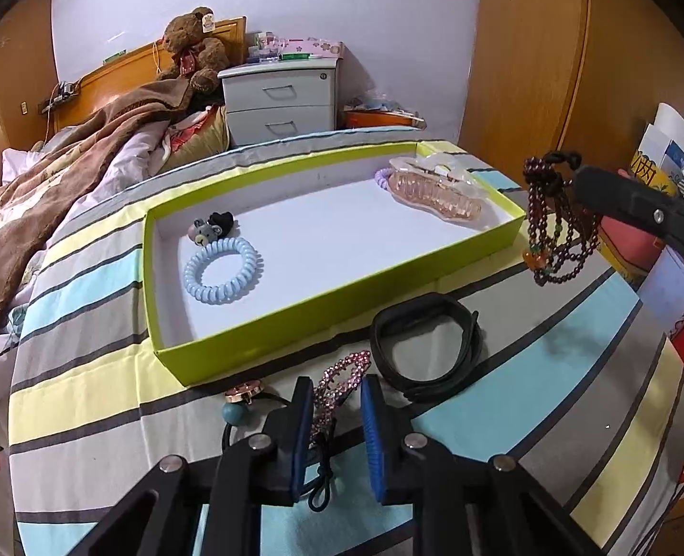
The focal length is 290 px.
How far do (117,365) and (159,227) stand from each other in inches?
4.65

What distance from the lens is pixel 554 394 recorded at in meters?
0.134

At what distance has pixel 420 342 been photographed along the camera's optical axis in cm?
15.9

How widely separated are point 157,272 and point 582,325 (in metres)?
0.314

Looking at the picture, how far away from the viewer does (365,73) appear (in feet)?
3.711

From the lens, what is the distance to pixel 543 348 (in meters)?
0.157

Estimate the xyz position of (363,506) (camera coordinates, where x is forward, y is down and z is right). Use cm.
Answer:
(9.8, 9.7, 1.0)

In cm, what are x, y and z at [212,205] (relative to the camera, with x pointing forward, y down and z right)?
(22.5, -6.3, -10.7)

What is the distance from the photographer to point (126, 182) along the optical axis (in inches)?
18.80

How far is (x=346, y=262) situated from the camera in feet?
0.651

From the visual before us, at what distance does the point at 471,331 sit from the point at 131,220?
317 mm

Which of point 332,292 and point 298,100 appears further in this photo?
point 298,100

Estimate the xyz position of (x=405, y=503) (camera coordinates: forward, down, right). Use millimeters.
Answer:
(60, 59, 17)

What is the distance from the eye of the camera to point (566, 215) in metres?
0.096

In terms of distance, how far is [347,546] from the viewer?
0.084 metres

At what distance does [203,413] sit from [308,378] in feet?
0.209

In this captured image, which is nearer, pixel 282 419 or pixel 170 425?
pixel 282 419

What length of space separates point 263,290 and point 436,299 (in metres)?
0.104

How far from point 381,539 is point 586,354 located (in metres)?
0.183

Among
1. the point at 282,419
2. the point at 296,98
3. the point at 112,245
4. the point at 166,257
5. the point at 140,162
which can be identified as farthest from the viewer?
the point at 296,98

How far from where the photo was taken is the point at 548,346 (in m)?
0.158

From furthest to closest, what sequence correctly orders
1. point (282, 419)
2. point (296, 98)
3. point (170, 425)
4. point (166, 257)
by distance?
point (296, 98)
point (166, 257)
point (170, 425)
point (282, 419)

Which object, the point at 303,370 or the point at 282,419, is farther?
the point at 303,370
